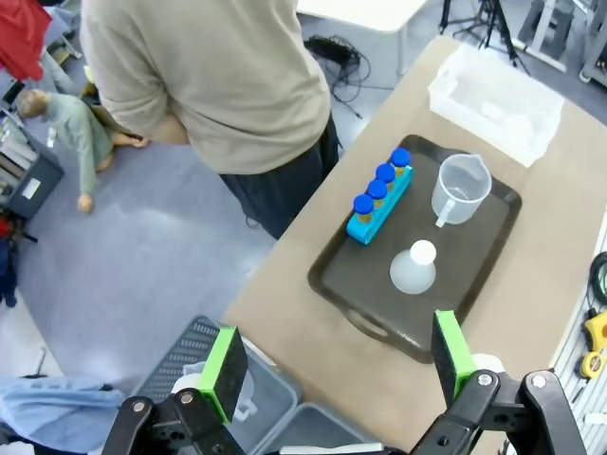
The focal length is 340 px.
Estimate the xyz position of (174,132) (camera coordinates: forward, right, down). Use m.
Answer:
(0.667, -0.278, -0.211)

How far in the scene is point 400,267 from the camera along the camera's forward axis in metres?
0.57

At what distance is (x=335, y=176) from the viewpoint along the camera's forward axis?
718 millimetres

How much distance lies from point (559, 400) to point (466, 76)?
86.8 cm

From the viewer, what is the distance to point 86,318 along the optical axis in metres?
1.73

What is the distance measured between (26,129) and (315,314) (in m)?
2.56

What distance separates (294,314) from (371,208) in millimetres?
247

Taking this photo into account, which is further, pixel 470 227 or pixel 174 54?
pixel 470 227

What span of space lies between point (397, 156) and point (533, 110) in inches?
17.68

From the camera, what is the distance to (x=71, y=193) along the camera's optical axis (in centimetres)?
210.3

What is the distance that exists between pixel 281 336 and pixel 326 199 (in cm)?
28.7

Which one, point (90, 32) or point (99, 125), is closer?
point (90, 32)

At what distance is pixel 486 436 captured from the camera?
0.50 m

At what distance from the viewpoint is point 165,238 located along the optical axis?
1810mm

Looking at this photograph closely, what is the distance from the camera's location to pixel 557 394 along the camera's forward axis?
0.229 ft

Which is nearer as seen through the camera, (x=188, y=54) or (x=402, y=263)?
(x=188, y=54)

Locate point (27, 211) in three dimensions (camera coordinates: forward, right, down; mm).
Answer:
(2060, -2189, -164)

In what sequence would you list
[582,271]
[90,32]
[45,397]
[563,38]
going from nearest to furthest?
[90,32]
[582,271]
[45,397]
[563,38]

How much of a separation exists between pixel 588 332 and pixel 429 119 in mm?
661

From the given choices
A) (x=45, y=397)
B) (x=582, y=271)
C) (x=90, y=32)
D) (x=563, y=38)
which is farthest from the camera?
(x=563, y=38)

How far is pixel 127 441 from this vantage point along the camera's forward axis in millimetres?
72

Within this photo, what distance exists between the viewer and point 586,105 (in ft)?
5.38

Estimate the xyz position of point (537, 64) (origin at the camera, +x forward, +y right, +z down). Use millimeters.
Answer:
(1805, 1603, -1167)
